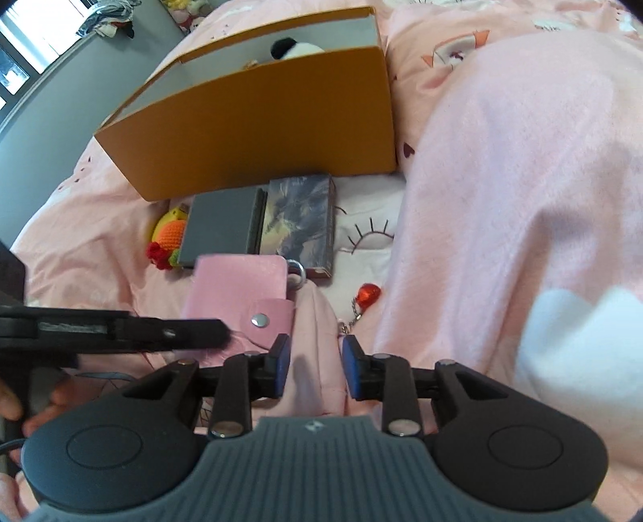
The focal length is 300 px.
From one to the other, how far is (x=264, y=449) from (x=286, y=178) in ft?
0.81

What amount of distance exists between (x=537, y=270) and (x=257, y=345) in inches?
5.86

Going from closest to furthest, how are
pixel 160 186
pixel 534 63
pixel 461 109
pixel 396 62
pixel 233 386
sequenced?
1. pixel 233 386
2. pixel 534 63
3. pixel 461 109
4. pixel 396 62
5. pixel 160 186

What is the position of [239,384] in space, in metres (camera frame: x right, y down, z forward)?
(-0.021, 0.030, 0.075)

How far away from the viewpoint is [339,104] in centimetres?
19.7

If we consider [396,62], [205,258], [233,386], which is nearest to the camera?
[233,386]

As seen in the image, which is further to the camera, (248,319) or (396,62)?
(396,62)

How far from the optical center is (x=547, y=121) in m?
0.10

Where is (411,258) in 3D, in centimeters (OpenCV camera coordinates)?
(5.8, -0.8, 18.0)

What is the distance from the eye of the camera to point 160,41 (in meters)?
1.34

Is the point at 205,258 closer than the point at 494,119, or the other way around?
the point at 494,119

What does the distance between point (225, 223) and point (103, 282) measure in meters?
0.17

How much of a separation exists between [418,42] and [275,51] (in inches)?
6.64

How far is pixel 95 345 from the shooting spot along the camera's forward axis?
0.11m

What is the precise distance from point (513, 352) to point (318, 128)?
20.3cm

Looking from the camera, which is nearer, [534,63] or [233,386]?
[233,386]

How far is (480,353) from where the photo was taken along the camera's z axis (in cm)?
12.1

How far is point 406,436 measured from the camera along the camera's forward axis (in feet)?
0.18

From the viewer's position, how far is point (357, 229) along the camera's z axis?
0.816 feet

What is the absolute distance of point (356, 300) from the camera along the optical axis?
22.4 centimetres

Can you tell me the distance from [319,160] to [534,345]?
0.21 metres

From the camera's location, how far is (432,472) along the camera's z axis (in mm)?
43

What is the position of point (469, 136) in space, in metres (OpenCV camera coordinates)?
(0.091, -0.081, 0.151)
